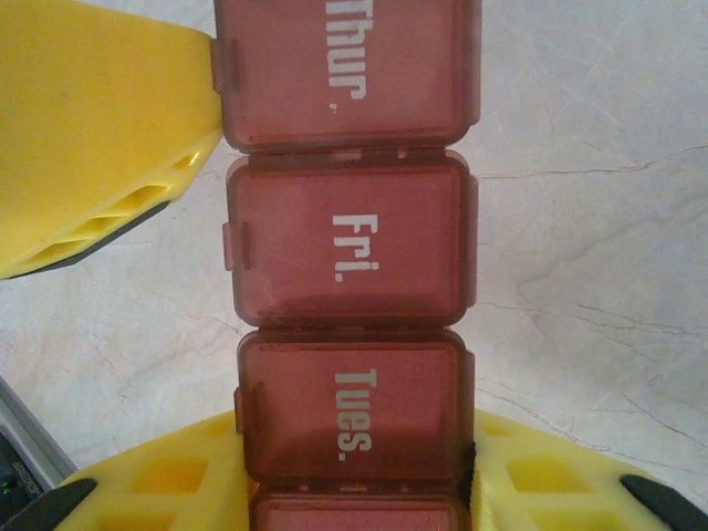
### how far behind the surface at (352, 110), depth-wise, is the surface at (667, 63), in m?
approximately 0.077 metres

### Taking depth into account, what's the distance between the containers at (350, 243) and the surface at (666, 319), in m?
approximately 0.122 metres

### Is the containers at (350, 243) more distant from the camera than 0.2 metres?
no

